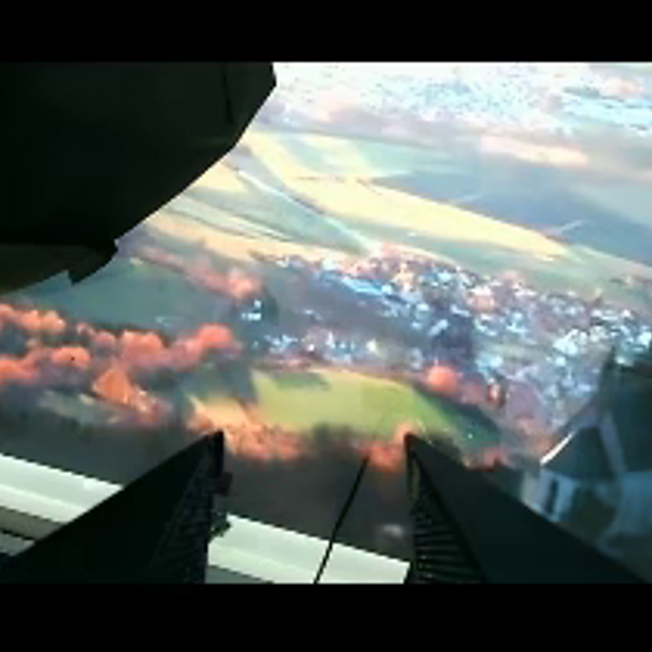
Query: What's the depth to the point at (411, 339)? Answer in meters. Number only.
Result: 0.411
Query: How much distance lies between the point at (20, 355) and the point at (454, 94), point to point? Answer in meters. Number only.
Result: 0.301
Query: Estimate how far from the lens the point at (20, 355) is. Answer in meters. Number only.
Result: 0.430
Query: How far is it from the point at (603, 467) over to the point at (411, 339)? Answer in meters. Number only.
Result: 0.125
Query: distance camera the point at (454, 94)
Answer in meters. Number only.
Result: 0.415
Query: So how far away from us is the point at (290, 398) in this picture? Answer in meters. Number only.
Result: 0.414
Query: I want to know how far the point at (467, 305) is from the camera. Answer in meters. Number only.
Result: 0.410
